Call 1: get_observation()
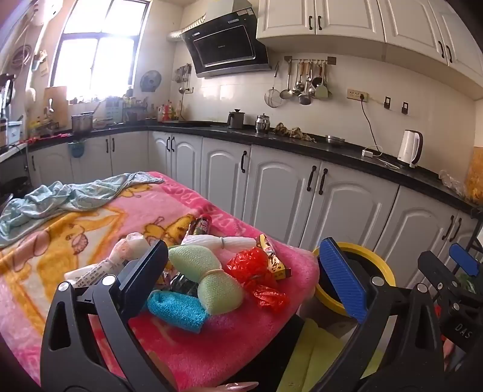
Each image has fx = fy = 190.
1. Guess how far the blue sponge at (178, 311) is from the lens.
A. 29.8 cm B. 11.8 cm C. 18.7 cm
C
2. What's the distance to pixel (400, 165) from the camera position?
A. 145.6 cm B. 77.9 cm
B
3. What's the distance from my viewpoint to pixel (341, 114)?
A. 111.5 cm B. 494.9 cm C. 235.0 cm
A
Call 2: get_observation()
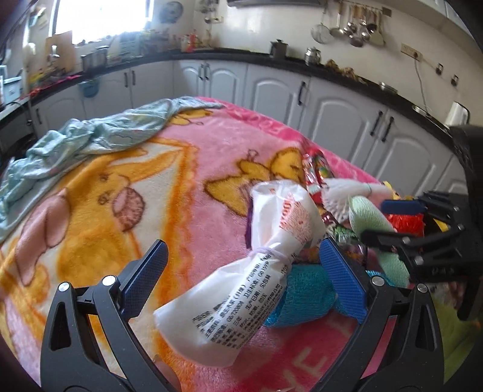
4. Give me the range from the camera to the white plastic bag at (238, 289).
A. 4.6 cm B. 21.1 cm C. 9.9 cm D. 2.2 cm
C
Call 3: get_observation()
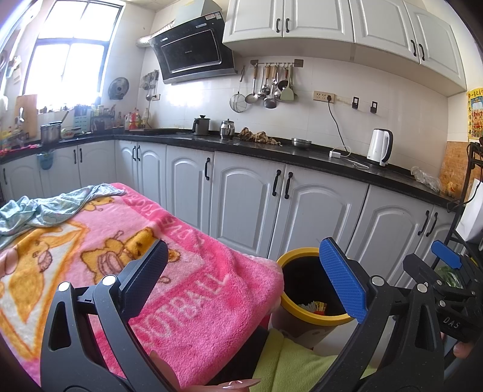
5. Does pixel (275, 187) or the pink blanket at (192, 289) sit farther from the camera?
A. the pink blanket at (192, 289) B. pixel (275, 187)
B
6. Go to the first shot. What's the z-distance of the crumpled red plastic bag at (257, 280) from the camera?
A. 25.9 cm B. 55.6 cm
A
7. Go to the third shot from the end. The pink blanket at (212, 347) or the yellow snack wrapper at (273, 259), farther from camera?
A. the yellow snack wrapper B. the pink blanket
A
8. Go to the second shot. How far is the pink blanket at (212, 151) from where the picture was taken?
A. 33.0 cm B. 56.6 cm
A
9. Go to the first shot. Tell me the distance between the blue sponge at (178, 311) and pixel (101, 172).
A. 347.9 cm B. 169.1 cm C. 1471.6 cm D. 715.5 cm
B
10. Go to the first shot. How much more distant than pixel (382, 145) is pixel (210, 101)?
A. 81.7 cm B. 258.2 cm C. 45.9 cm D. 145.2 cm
A
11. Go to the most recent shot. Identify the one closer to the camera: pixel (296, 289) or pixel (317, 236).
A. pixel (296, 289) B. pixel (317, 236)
A
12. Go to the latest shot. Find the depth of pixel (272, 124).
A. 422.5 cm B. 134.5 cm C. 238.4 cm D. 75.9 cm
B
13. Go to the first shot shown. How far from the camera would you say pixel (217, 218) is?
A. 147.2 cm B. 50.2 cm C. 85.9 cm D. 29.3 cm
B
